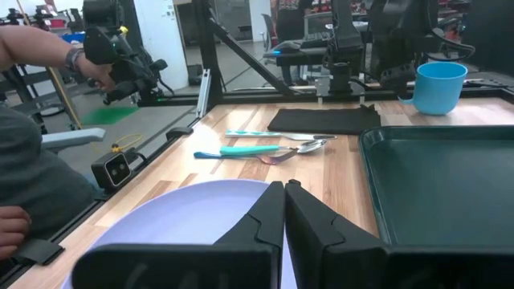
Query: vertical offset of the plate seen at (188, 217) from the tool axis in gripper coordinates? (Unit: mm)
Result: down by 148 millimeters
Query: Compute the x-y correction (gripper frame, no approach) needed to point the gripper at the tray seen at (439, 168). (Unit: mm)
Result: right by 262 millimeters and down by 112 millimeters
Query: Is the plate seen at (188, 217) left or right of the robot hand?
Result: left
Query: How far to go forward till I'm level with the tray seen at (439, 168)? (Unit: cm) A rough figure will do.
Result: 26 centimeters
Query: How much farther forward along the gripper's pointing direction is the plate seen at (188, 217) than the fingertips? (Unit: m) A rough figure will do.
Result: 0.19 meters
